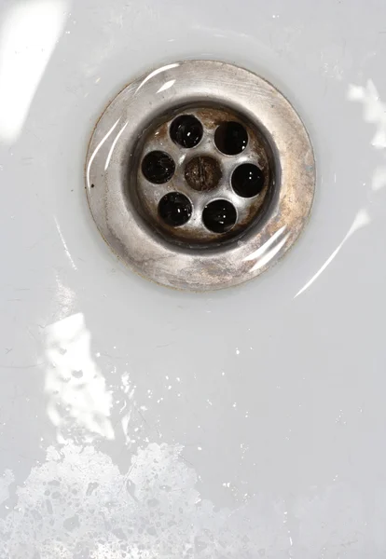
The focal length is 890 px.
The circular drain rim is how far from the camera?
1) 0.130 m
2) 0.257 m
2
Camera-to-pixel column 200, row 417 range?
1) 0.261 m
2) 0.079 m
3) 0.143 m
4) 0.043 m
1
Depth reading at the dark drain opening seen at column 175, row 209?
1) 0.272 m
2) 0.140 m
1
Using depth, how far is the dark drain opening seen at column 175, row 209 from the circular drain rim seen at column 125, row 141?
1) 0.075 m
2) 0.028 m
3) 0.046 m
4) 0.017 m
2
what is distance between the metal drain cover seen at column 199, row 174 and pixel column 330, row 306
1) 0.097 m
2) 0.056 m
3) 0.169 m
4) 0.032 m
2
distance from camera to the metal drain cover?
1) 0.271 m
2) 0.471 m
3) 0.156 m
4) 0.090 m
1
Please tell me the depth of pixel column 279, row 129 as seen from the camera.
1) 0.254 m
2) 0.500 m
1
